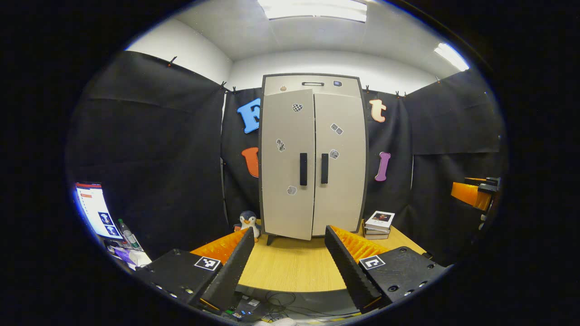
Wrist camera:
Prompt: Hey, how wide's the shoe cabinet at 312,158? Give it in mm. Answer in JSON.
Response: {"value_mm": 374}

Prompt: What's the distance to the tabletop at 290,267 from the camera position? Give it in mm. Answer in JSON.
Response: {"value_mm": 451}

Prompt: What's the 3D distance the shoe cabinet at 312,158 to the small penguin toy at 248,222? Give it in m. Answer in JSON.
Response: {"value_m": 0.460}

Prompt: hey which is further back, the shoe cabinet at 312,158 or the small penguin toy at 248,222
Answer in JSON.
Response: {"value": "small penguin toy"}

